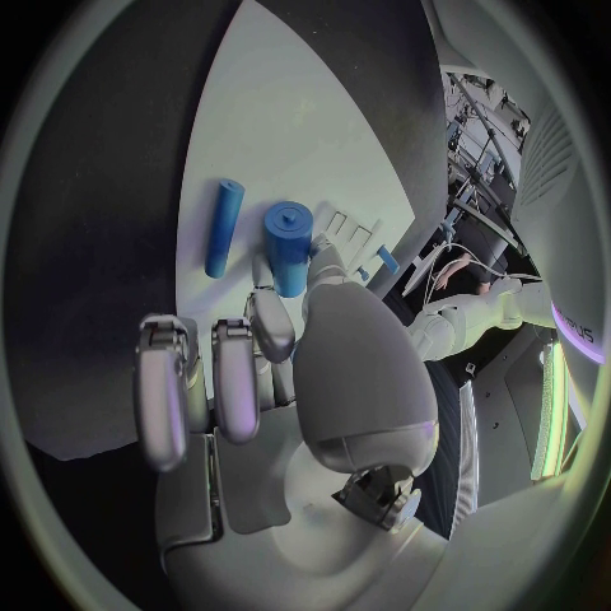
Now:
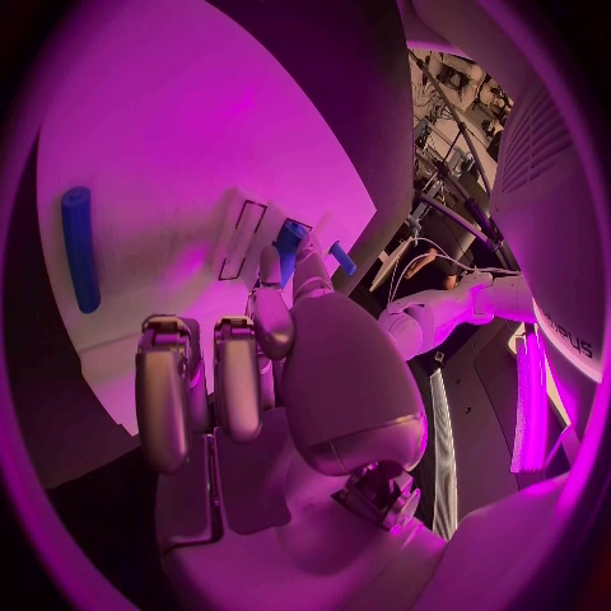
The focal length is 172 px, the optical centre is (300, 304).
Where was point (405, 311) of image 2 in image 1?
[439, 313]
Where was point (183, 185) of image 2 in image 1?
[294, 189]
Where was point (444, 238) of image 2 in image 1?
[478, 244]
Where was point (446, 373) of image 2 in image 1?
[476, 386]
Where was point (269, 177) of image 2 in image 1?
[345, 190]
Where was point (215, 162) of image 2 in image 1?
[316, 176]
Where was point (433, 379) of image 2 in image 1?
[462, 391]
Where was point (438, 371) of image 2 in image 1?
[468, 383]
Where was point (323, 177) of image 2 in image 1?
[378, 190]
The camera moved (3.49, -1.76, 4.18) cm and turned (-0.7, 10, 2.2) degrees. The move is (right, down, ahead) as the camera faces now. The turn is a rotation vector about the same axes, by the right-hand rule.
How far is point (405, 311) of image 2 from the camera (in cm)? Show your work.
In image 1: (439, 313)
Lens distortion: too large to triangulate
Estimated depth ≈ 35.5 cm
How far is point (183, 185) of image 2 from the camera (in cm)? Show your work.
In image 1: (294, 189)
Lens distortion: too large to triangulate
Estimated depth ≈ 7.0 cm
